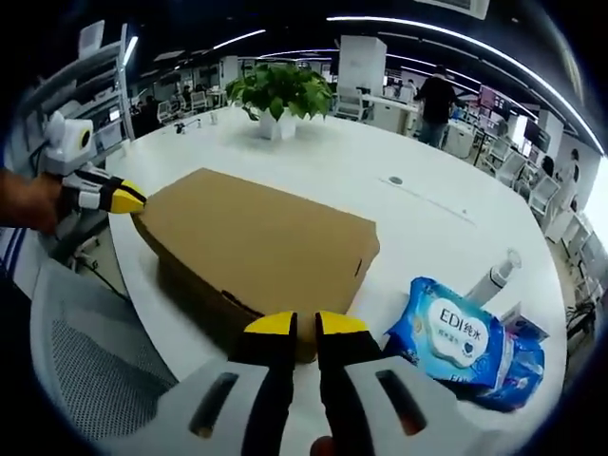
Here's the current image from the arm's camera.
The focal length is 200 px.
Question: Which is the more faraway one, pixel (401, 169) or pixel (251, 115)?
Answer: pixel (251, 115)

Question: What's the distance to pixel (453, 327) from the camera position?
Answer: approx. 16.2 centimetres

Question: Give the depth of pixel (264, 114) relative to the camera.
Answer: approx. 63.4 centimetres

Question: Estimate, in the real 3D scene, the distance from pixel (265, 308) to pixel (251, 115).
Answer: approx. 82.3 centimetres

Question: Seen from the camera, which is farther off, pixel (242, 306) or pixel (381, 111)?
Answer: pixel (381, 111)

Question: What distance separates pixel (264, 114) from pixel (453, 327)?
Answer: approx. 77.0 centimetres

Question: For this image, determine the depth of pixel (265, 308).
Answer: approx. 13.0 centimetres

